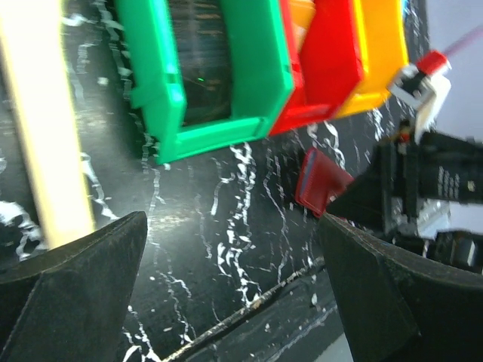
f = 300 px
What forward distance along the approach axis separates the fingertips from the cream stick at (41, 127)? Measure in cm. Answer: The cream stick at (41, 127): 6.7 centimeters.
Compared with the jaws, is the cream stick at (41, 127) on the left or the right? Answer: Easy: left.
